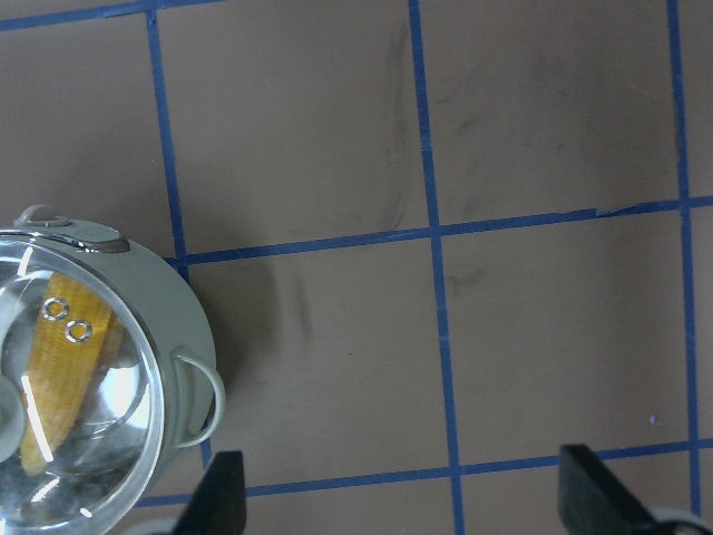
closest between the spot at (260, 395) and the pot at (177, 322): The pot at (177, 322).
